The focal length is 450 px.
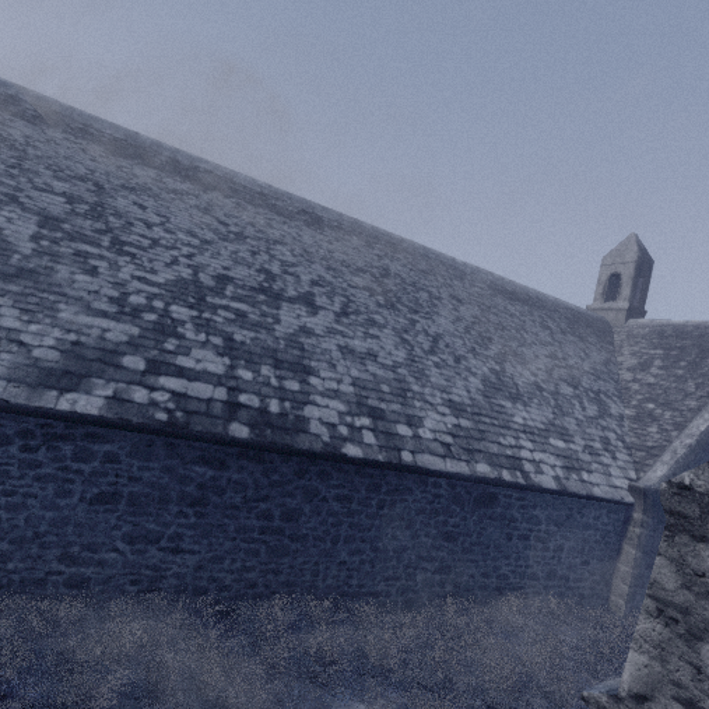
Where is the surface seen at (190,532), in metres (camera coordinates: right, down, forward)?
(-2.52, 2.71, 6.92)

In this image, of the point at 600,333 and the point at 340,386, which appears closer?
the point at 340,386

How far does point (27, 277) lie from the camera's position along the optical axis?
23.0 ft

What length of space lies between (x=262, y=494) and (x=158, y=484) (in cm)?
161

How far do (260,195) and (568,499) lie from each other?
37.2ft

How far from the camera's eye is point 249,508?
287 inches

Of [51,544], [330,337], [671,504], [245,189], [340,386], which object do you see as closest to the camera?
[671,504]

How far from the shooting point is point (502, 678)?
681cm

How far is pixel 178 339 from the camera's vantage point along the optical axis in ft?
25.0

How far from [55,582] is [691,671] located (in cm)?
718

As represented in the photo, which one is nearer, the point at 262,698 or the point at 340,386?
the point at 262,698

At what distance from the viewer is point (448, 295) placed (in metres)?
14.2

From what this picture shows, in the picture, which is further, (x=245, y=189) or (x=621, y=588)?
(x=245, y=189)

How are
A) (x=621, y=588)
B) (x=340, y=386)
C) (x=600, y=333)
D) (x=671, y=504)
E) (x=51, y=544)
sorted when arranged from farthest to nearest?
1. (x=600, y=333)
2. (x=621, y=588)
3. (x=340, y=386)
4. (x=51, y=544)
5. (x=671, y=504)

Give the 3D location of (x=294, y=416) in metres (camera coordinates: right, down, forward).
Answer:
(-1.05, 1.05, 7.77)

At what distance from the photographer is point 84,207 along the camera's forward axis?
893 centimetres

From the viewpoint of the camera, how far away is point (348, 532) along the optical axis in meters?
8.11

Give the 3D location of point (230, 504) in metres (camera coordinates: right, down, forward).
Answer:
(-1.98, 2.35, 7.14)

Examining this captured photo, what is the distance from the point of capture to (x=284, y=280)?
34.3 ft

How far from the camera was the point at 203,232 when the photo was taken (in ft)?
33.8

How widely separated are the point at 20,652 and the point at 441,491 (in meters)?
6.69

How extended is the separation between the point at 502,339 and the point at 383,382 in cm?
577

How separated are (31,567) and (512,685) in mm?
7052
